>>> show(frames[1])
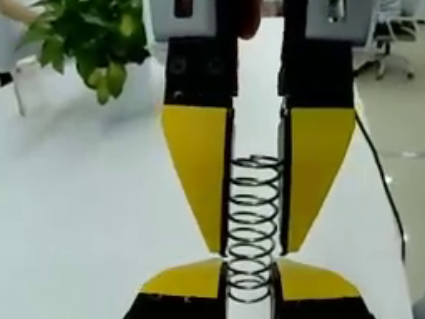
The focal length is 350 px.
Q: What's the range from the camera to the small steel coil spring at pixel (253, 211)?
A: 4in
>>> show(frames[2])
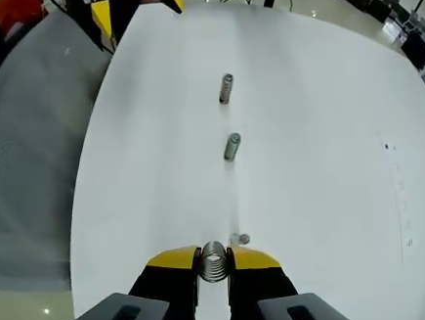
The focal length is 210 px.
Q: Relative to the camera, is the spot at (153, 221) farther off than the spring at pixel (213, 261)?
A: yes
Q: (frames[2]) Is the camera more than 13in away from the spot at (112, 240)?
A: no
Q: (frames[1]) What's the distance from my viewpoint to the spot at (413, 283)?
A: 44in
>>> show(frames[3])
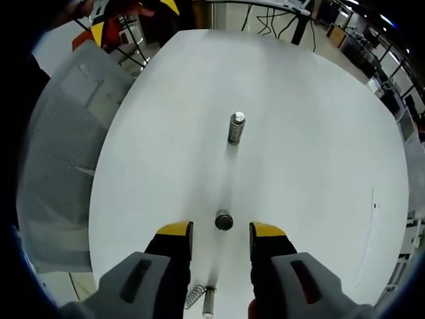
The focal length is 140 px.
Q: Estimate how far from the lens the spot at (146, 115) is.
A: 8in
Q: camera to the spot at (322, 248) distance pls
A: 6in
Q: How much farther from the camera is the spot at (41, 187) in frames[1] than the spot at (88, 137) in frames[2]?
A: 11in
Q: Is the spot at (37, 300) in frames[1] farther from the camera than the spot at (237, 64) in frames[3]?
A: yes
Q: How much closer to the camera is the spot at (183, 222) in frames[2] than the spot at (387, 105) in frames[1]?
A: 84in
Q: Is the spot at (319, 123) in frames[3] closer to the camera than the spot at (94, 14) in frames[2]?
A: no
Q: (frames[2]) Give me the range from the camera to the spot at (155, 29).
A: 16in
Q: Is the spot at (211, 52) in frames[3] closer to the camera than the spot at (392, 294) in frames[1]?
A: yes
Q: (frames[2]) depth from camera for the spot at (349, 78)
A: 16in
